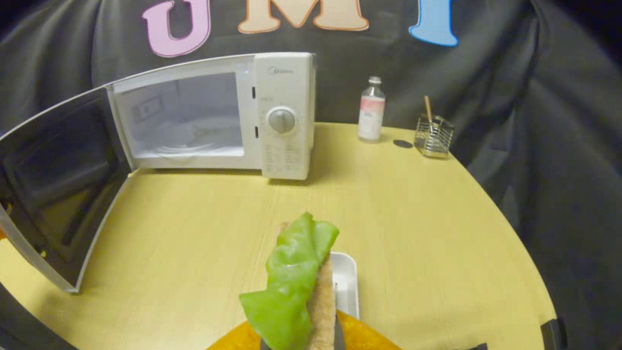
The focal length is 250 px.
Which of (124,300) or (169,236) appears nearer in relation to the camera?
(124,300)

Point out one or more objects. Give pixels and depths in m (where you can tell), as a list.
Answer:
- sandwich [305, 300]: 0.102 m
- white tray [346, 279]
- table [420, 238]: 0.330 m
- microwave [237, 116]: 0.415 m

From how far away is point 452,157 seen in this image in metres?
0.587

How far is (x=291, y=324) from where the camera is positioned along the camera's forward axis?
0.088 meters

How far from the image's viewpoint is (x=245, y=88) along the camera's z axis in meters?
0.360

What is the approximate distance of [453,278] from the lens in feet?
0.860

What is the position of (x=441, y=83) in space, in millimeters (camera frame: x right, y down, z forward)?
(395, -336, 627)

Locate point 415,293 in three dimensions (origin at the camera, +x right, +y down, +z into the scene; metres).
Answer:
(0.131, 0.157, 0.246)

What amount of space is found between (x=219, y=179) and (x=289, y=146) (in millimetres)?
160

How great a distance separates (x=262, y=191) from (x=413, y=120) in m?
0.546

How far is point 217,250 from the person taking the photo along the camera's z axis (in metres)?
0.296

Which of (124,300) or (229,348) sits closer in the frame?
(229,348)

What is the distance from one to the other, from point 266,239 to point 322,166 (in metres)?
0.232

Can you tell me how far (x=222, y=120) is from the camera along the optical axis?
417 millimetres

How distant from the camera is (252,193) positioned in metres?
0.410

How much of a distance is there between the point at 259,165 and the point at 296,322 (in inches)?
15.06

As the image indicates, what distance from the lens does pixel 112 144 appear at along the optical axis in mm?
375

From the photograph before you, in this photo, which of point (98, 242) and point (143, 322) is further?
point (98, 242)
